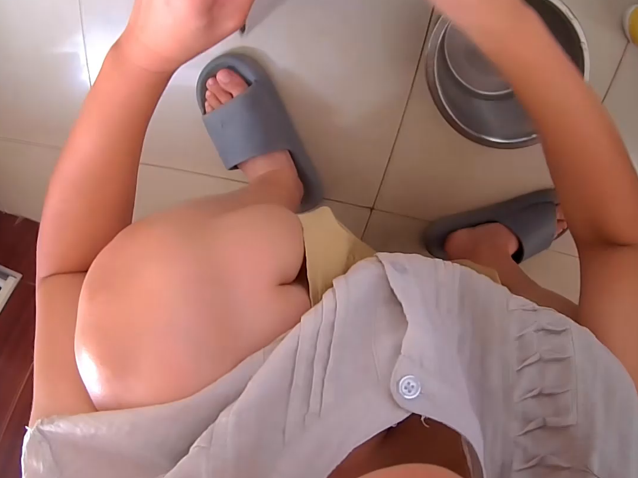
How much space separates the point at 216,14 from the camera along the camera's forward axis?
0.19 m

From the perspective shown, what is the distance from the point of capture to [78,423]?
13.2cm

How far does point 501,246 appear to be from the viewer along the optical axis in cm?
51.1

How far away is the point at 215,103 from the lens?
1.503 feet

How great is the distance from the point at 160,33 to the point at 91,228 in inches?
5.91

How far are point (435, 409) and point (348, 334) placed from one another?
0.06 m

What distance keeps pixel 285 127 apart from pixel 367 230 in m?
0.23

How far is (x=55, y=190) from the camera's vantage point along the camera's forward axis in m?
0.23

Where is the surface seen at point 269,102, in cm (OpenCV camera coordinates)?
(-6.4, -18.1, 45.5)

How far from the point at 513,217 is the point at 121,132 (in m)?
0.54

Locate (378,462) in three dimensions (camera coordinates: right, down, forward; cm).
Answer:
(4.1, 14.3, 20.0)

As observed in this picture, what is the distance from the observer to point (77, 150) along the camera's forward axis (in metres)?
0.22

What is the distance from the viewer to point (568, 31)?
0.897 feet

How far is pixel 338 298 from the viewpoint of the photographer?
0.633 feet

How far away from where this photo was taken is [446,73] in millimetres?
396

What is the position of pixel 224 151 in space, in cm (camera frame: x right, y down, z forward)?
(-12.6, -11.8, 47.0)
